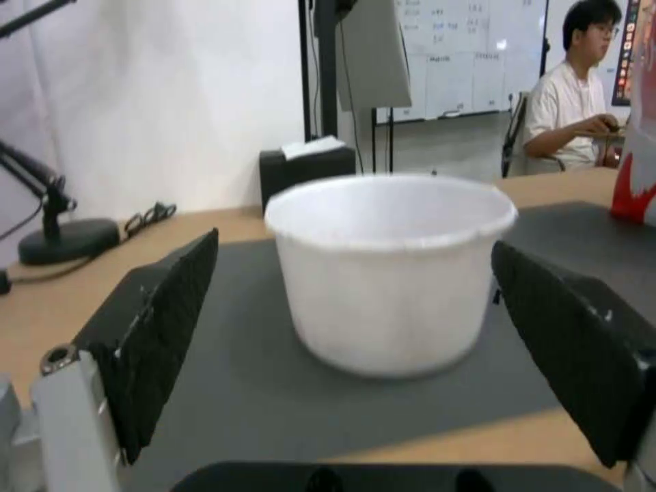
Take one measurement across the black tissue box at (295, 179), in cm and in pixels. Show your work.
Physical span ≈ 18.3 cm
Edge pixels: (260, 182), (347, 175)
Apparent span = √((347 − 260)² + (182 − 175)²) = 87 px
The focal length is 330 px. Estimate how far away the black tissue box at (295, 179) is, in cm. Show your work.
Distance = focal length × physical span / apparent span = 330 × 18.3 / 87 = 69.4 cm
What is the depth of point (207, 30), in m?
0.729
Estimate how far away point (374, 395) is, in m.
0.268
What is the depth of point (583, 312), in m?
0.080
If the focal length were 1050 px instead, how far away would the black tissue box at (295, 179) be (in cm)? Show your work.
Distance = focal length × physical span / apparent span = 1050 × 18.3 / 87 = 220.9 cm
